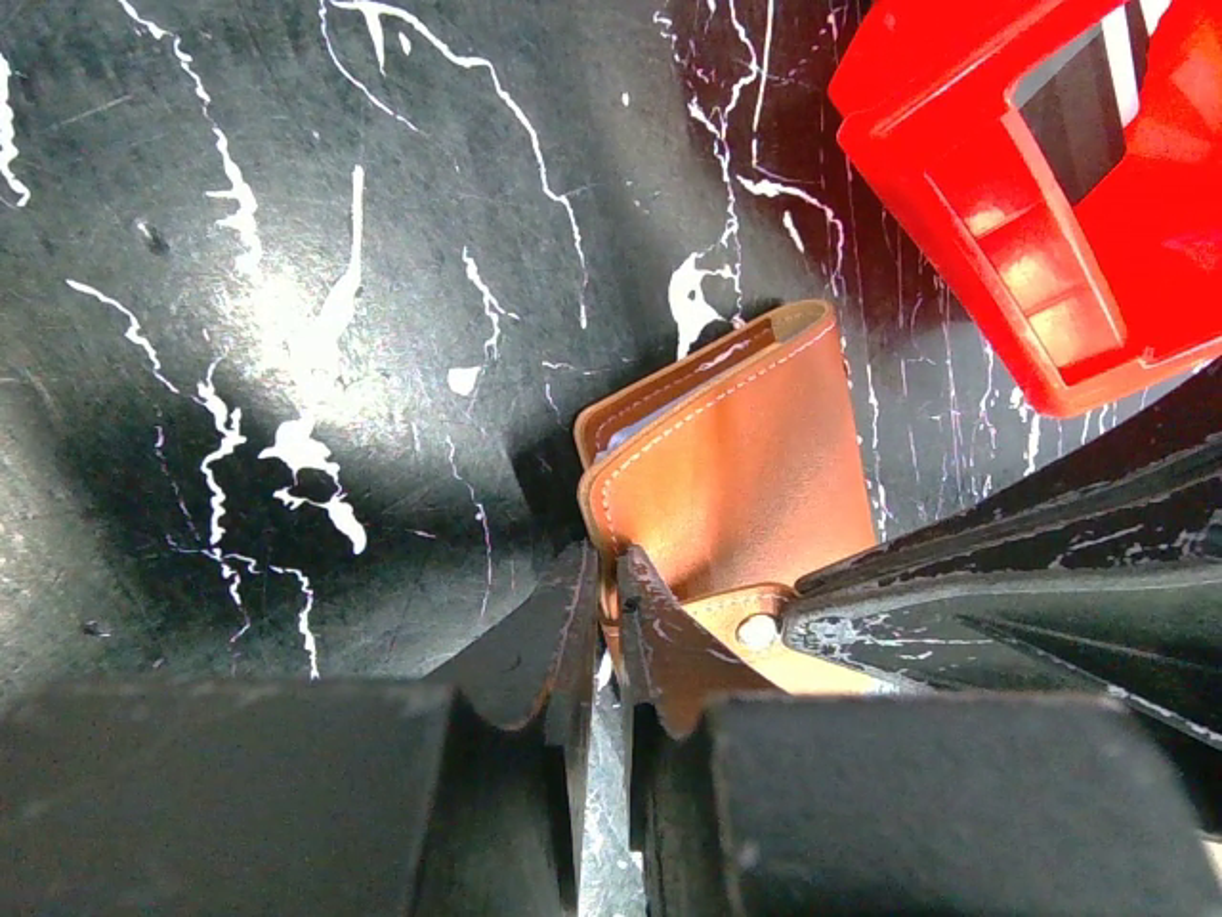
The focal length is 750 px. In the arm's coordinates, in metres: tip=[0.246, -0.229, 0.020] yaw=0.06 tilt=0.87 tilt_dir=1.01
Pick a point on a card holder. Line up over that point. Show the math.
Card holder: at (722, 463)
Where the gripper would land: (604, 562)
Gap right in the picture ≈ 0.025 m
Gap up in the picture ≈ 0.019 m
Picture right, in the arm's axes = (cos(yaw), sin(yaw)) = (cos(0.06), sin(0.06)) = (0.998, 0.060)
Picture up, in the arm's axes = (-sin(yaw), cos(yaw)) = (-0.060, 0.998)
Move = gap right × picture right + gap up × picture up = 0.025 × (0.998, 0.060) + 0.019 × (-0.060, 0.998) = (0.024, 0.020) m
Target = tip + move = (0.246, -0.229) + (0.024, 0.020) = (0.270, -0.209) m
Distance to move = √(0.024² + 0.020²) = 0.031 m
Already lined up (within 0.02 m)? 0.031 ≥ 0.02, so no
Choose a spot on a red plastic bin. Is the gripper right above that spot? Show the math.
Red plastic bin: at (1093, 295)
Where the gripper would land: (604, 562)
Gap right in the picture ≈ 0.120 m
Gap up in the picture ≈ 0.056 m
Picture right, in the arm's axes = (cos(yaw), sin(yaw)) = (cos(0.06), sin(0.06)) = (0.998, 0.060)
Picture up, in the arm's axes = (-sin(yaw), cos(yaw)) = (-0.060, 0.998)
Move = gap right × picture right + gap up × picture up = 0.120 × (0.998, 0.060) + 0.056 × (-0.060, 0.998) = (0.116, 0.063) m
Target = tip + move = (0.246, -0.229) + (0.116, 0.063) = (0.362, -0.166) m
Distance to move = √(0.116² + 0.063²) = 0.132 m
Lined up (within 0.02 m)? 0.132 ≥ 0.02, so no
